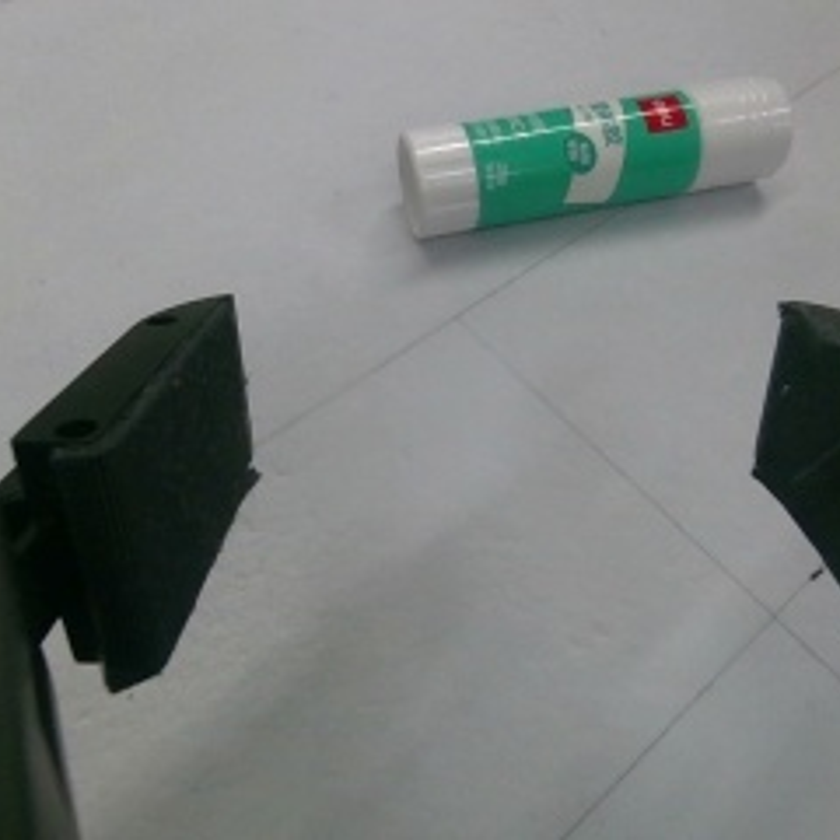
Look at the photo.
the glue stick at pixel <607, 152> length:
0.096 m.
range to the white cap at pixel <740, 103>:
0.184 m.
the glue stick at pixel <607, 152> est. width:
0.024 m.
the glue stick at pixel <607, 152> depth from viewpoint:
0.179 m.
